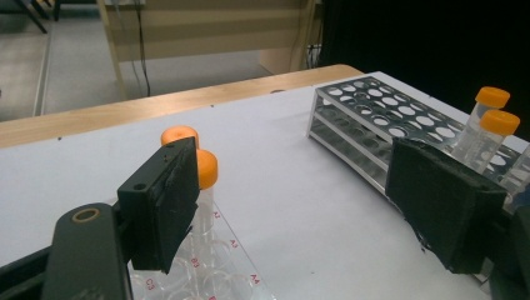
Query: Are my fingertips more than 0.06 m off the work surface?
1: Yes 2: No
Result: 1: Yes
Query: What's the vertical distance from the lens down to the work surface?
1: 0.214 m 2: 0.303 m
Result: 1: 0.214 m
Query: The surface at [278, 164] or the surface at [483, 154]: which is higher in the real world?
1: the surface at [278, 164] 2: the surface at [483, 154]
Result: 2: the surface at [483, 154]
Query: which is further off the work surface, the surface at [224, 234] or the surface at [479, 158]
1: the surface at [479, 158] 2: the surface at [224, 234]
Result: 1: the surface at [479, 158]
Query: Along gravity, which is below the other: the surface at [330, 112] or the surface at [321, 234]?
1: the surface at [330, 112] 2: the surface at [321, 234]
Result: 2: the surface at [321, 234]
